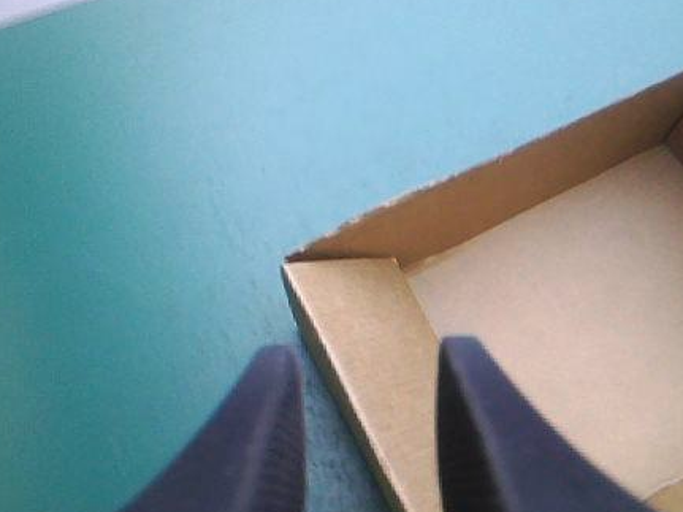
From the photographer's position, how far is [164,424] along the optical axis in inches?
18.95

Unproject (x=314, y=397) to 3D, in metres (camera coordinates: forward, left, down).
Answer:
(0.491, 0.016, 0.086)

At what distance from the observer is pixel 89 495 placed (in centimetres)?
46.8

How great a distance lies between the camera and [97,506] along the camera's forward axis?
465 millimetres

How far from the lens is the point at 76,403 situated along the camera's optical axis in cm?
48.7

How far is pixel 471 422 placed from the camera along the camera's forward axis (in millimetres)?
92

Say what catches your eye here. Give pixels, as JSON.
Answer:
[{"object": "box", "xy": [620, 311]}]

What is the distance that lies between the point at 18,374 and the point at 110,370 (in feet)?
0.181

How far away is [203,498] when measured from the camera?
0.079 metres

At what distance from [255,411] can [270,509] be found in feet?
0.041

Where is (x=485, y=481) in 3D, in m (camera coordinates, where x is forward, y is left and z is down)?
(0.084, -0.015, 0.023)

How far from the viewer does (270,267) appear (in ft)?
1.685

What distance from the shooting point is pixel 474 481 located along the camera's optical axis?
0.090 m
